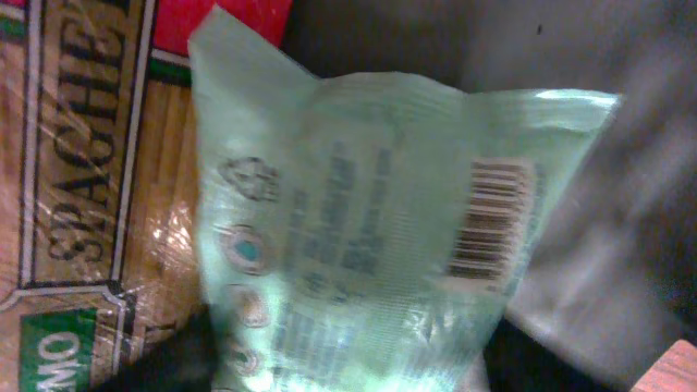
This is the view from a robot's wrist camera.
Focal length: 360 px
What's the distance from the claw tips to the teal packet at (x=386, y=179)?
A) 6.8 centimetres B) 18.1 centimetres C) 4.1 centimetres D) 11.1 centimetres
C)
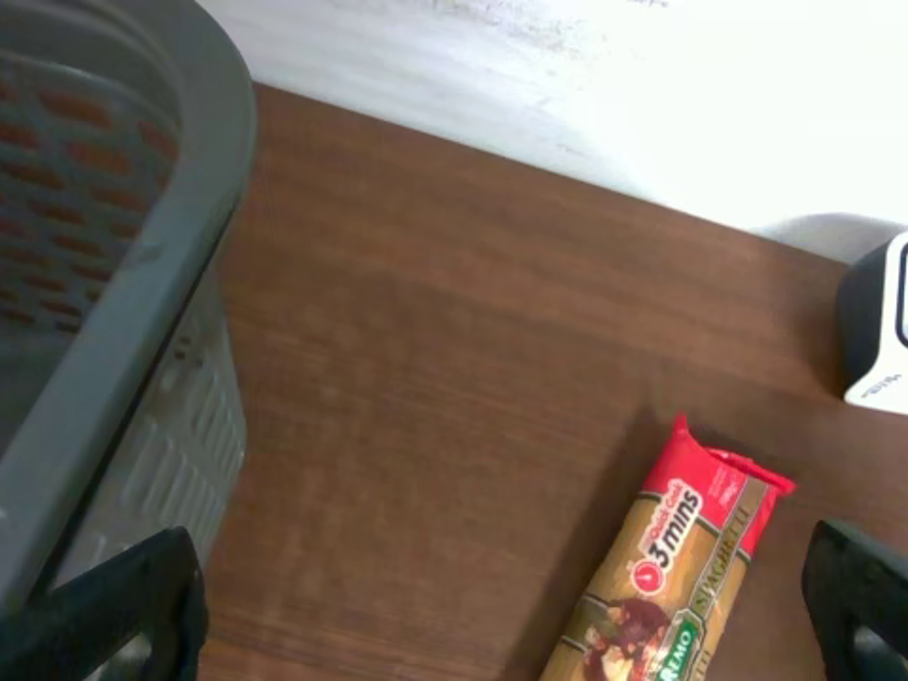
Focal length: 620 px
What's the distance from the claw tips to the grey perforated basket at (x=78, y=97)?
A) 23.0 centimetres B) 33.4 centimetres
A)
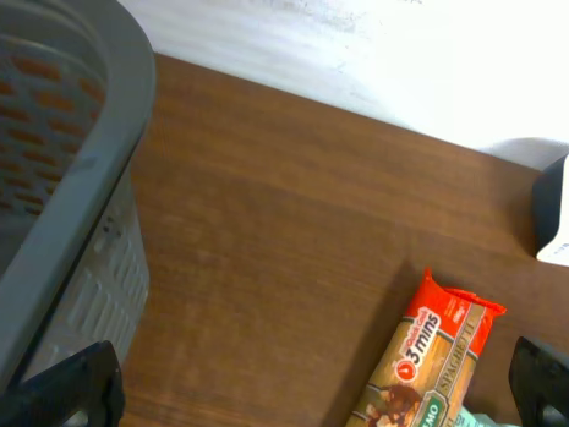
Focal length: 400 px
What's the distance from the claw tips to the grey perforated basket at (x=40, y=65)?
A) 23.2 centimetres B) 11.1 centimetres
A)
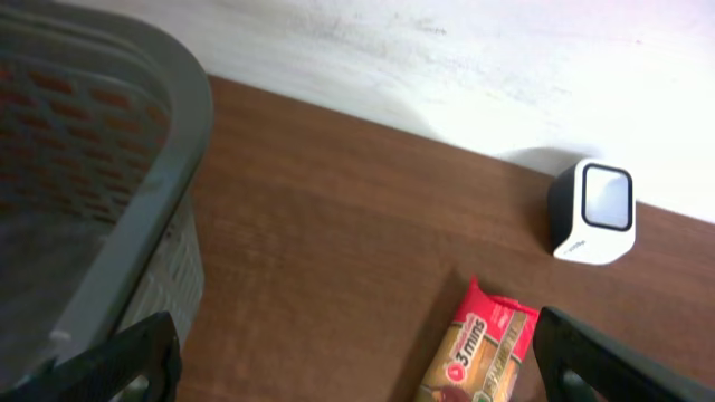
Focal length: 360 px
What's the distance from the claw tips to the grey perforated basket at (x=107, y=115)?
A) 55.4 centimetres B) 82.9 centimetres C) 37.1 centimetres D) 24.8 centimetres
D)
